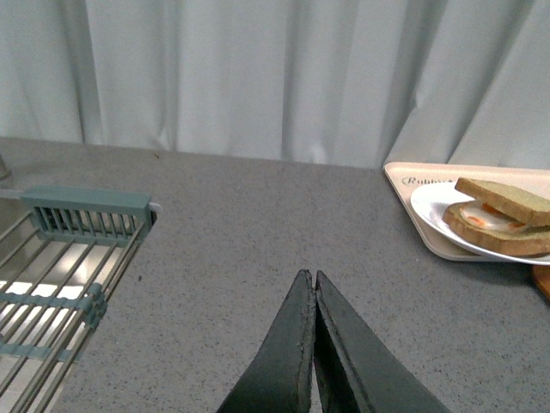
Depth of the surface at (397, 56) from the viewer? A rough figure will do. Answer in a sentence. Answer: Seen from the camera, the surface at (397, 56) lies at a depth of 561 millimeters.
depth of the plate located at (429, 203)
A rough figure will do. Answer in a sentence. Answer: The distance from the camera to the plate located at (429, 203) is 580 millimeters.
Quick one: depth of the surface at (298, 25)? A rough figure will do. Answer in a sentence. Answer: The camera is separated from the surface at (298, 25) by 545 millimeters.
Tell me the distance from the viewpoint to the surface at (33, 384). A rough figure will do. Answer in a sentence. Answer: The surface at (33, 384) sits 320 millimeters from the camera.
